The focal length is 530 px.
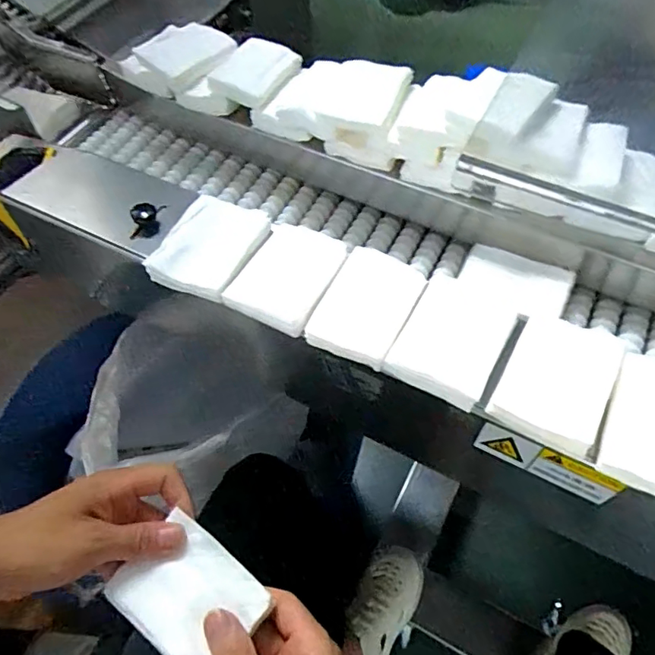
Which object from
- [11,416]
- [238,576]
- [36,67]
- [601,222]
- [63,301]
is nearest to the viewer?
[238,576]

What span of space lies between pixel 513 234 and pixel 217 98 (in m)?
0.355

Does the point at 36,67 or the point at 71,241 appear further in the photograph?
the point at 36,67

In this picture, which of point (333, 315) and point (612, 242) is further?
point (612, 242)

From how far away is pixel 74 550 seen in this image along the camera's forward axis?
34.9 centimetres

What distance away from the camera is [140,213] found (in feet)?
1.666

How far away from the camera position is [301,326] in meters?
0.425

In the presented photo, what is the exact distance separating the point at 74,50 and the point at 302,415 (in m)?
0.647

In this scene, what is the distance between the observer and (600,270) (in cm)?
53.3

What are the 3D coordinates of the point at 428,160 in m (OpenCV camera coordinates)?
(0.099, -0.163, 0.516)

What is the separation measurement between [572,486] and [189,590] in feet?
0.966

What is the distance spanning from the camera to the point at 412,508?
112.7 centimetres

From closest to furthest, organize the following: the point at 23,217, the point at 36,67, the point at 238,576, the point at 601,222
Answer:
the point at 238,576, the point at 601,222, the point at 23,217, the point at 36,67

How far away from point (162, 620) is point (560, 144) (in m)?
0.507

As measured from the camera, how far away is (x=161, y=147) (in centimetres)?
67.6

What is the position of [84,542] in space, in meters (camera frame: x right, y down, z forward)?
(-0.162, 0.144, 0.354)

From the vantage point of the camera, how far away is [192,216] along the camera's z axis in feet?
1.566

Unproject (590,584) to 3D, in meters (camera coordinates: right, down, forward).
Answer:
(0.526, 0.514, 1.056)

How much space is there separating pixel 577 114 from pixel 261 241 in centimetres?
32.3

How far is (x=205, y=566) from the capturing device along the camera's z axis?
0.383 meters

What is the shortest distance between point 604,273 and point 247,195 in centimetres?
39.9

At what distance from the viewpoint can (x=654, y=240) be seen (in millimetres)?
467

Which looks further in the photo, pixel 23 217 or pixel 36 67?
pixel 36 67
